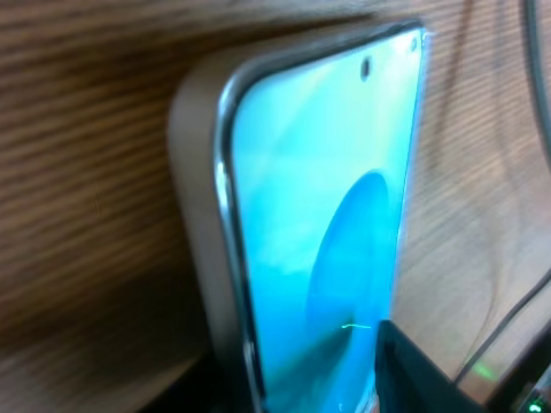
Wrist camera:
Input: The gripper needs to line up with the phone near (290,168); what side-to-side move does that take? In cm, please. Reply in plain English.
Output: Close to 0.3 centimeters to the left.
